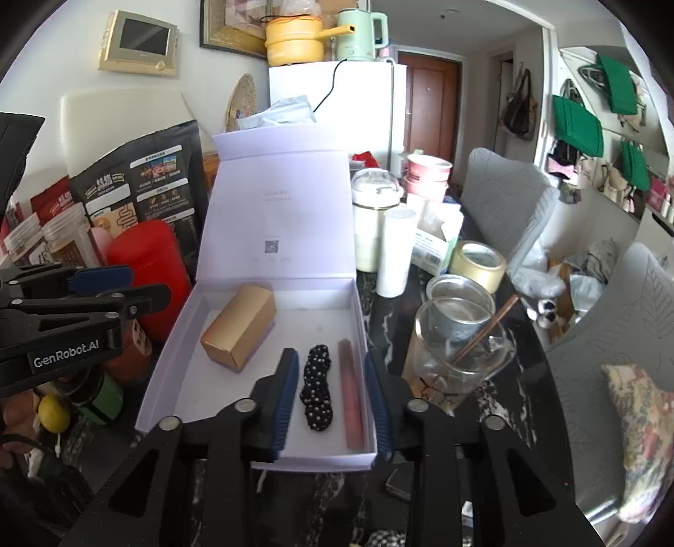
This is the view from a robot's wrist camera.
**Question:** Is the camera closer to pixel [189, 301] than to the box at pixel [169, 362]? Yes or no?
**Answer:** No.

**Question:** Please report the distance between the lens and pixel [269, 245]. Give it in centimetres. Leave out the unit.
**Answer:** 34

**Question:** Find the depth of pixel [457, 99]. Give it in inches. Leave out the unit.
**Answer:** 102

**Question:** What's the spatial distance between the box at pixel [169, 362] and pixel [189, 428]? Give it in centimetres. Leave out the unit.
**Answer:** 23

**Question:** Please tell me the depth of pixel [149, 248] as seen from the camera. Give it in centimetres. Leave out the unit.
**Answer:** 25

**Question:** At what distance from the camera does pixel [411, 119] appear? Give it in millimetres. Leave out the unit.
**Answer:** 2959

